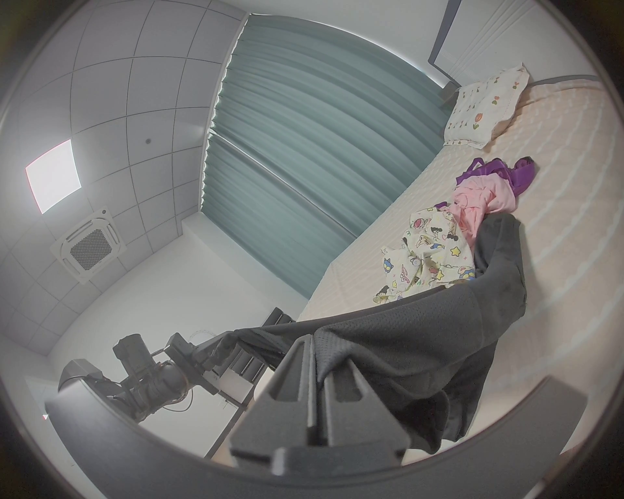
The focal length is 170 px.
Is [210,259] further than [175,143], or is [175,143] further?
[210,259]

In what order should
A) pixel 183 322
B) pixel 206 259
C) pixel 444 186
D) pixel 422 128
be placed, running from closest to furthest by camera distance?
1. pixel 444 186
2. pixel 422 128
3. pixel 183 322
4. pixel 206 259

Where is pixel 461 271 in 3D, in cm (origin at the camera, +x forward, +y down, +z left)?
(25.5, 4.1, -28.6)

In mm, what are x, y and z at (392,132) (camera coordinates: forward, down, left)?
(1217, -1040, -716)

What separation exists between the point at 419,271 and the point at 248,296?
9.830 ft

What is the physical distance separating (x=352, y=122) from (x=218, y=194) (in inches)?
90.49

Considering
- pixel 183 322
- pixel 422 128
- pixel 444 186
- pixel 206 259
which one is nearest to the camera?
pixel 444 186

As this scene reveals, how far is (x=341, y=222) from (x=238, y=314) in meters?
2.245

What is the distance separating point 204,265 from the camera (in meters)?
2.801

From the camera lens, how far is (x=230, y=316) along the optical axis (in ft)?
8.358

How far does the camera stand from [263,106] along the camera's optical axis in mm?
1477

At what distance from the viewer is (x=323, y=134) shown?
1.458m

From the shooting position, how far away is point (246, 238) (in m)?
2.826

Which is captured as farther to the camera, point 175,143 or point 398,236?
point 175,143

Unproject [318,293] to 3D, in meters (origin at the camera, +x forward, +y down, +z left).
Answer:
(1.379, 0.367, -0.058)

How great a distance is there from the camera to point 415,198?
2.785 feet

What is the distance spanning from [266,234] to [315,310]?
174.1cm

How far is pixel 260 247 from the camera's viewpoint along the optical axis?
2798 millimetres

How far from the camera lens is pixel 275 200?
213.9 cm

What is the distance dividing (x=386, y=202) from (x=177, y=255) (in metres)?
3.501

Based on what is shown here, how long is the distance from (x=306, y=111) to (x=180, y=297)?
3.196 metres

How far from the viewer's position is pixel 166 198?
2060mm

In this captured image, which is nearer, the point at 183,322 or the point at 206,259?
the point at 183,322
